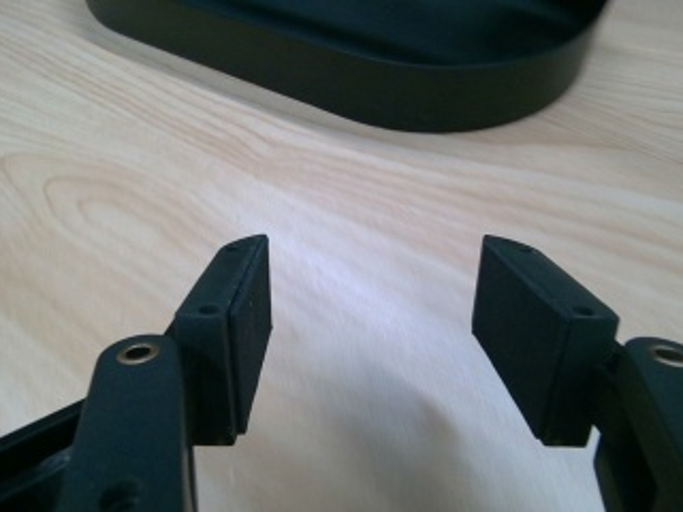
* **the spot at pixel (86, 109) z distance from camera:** 21 cm.
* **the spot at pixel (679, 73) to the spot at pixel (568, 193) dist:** 10 cm.
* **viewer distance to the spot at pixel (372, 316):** 14 cm.
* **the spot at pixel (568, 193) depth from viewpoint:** 17 cm.
